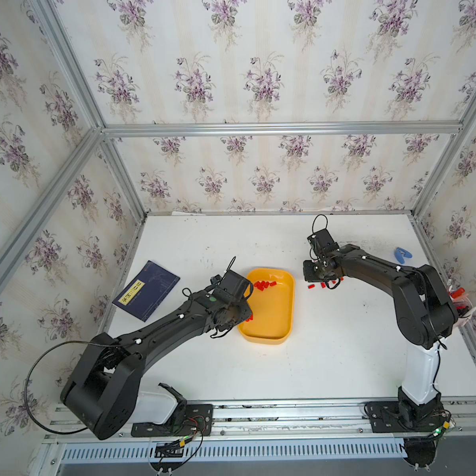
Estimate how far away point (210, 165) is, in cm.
109.8
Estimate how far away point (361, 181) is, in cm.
117.5
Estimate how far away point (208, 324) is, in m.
0.594
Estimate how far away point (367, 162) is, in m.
1.097
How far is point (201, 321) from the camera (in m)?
0.575
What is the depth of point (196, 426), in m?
0.736
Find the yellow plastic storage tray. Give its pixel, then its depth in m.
(273, 322), 0.912 m
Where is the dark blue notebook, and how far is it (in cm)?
(148, 290), 98.2 cm
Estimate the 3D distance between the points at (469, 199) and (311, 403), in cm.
82.6
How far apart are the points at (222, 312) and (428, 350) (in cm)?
41.0
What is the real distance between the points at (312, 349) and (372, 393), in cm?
19.3
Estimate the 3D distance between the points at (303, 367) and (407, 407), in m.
0.279
